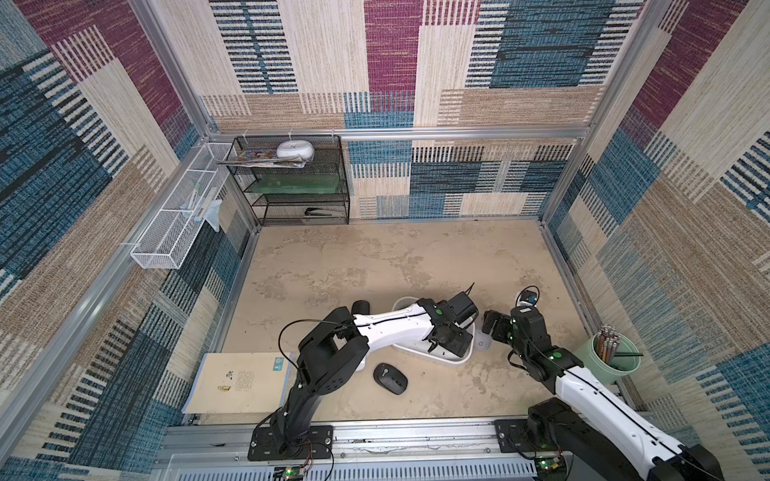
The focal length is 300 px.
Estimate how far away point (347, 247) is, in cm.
115.2
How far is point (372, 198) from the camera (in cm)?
118.8
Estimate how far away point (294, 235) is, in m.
1.195
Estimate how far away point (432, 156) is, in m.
1.054
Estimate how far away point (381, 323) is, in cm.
54.9
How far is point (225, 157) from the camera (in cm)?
87.7
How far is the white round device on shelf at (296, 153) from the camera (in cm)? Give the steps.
Edges: (277, 153), (314, 153)
Physical size: about 10.8 cm
Apparent size = 314 - 277 = 37 px
Distance from the camera = focal length * physical size / apparent size = 300 * 10.8 / 37 = 87.6 cm
